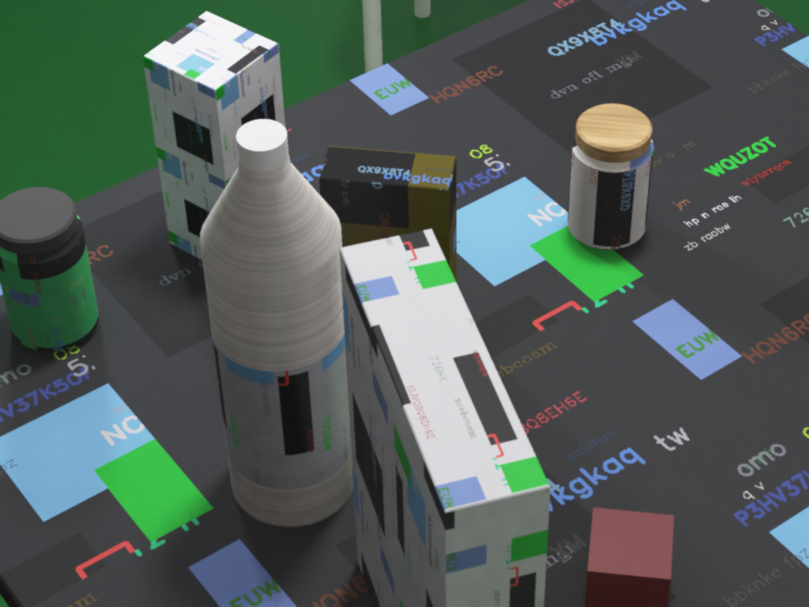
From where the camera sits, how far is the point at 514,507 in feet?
3.045

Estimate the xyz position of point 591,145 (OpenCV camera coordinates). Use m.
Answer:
(0.142, -0.121, 1.409)

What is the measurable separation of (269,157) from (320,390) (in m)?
0.180

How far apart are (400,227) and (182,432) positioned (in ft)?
0.721

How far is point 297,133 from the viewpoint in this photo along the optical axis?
1.593 meters

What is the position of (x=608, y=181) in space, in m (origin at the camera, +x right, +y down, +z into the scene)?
(0.157, -0.094, 1.422)

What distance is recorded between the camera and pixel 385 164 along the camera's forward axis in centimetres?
130.1

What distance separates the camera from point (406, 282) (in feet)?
3.392

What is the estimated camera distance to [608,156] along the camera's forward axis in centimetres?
140.8

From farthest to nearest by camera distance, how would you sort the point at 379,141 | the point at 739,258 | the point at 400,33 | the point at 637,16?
1. the point at 400,33
2. the point at 637,16
3. the point at 379,141
4. the point at 739,258

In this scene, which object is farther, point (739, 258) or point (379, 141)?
point (379, 141)

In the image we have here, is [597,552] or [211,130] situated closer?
[597,552]

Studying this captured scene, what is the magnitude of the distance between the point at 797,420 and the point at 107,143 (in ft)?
6.271

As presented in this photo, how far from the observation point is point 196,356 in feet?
4.597

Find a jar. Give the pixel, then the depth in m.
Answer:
(46, 270), 1.344 m

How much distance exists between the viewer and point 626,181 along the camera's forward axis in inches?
56.01

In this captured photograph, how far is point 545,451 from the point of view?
1325 mm

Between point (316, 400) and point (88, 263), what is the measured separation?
0.271 meters
